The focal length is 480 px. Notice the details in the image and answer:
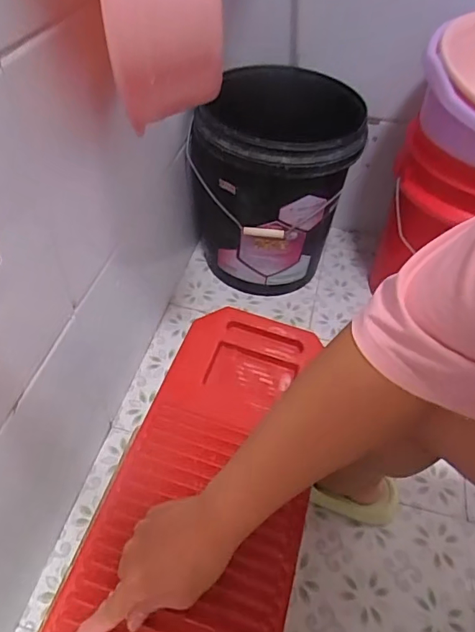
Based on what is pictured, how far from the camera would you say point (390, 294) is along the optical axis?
1.038 feet

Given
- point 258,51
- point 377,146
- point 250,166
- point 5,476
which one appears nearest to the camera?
point 5,476

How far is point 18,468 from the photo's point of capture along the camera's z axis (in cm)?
63.9

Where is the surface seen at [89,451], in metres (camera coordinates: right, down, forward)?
(-0.239, 0.218, 0.773)

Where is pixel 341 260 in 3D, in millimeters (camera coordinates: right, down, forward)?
(257, -138, 1193)

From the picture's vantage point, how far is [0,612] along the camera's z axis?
2.133 ft

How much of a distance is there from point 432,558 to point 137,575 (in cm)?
55.1

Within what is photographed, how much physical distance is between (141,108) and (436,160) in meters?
0.552

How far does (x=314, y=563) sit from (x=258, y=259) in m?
0.566

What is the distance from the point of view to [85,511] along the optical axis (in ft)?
2.432

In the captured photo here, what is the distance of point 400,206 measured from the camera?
2.851 ft

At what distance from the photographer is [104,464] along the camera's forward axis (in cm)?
79.1

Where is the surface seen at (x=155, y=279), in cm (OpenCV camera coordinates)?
(-18.0, -7.9, 104.8)

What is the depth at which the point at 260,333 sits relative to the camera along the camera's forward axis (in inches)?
26.07

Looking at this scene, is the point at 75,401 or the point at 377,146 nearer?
the point at 75,401

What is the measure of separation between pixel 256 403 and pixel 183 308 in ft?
1.664

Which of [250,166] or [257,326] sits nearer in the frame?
[257,326]

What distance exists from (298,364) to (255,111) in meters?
0.631

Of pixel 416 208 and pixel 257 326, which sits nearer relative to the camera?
pixel 257 326

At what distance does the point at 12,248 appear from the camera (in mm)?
634

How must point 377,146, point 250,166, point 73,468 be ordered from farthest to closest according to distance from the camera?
point 377,146 > point 250,166 > point 73,468

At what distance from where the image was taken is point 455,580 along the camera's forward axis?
2.325 feet

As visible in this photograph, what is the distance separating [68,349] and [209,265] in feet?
1.577
